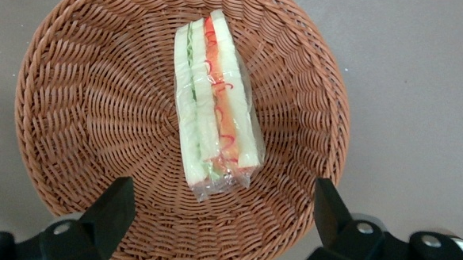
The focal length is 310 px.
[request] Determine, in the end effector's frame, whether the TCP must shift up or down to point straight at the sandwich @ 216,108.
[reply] up
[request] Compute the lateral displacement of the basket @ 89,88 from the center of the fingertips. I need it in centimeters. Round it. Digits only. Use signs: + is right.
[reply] -15
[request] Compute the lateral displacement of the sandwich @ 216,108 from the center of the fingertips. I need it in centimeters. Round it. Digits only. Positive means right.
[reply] -1
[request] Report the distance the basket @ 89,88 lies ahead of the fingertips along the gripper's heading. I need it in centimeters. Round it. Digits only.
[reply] 15
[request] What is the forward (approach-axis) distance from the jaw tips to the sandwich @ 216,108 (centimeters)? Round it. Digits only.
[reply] 5
